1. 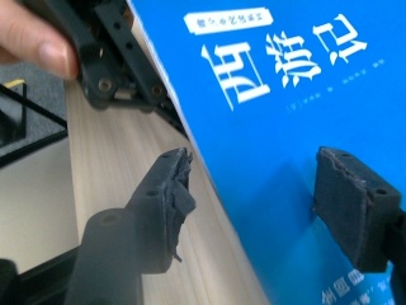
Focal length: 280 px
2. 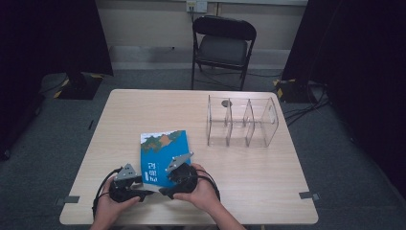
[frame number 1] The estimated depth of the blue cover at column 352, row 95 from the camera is 5 inches.
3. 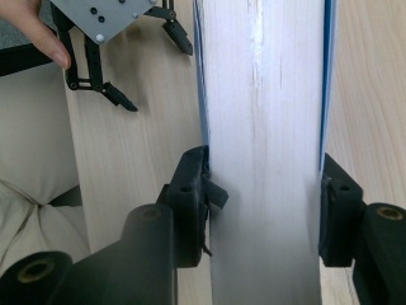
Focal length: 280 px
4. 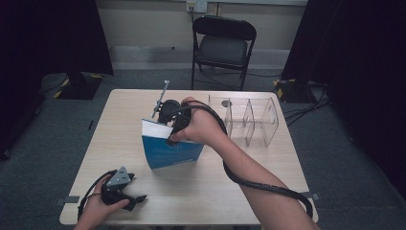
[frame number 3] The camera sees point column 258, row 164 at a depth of 3 inches.
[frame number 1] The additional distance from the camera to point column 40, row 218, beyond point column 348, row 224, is 8 inches.
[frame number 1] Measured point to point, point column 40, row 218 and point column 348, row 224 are 11 inches apart.
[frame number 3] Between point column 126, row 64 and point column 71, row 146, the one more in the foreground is point column 126, row 64.
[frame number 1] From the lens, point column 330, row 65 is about 5 inches away.
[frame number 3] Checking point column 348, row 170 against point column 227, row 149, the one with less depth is point column 227, row 149.
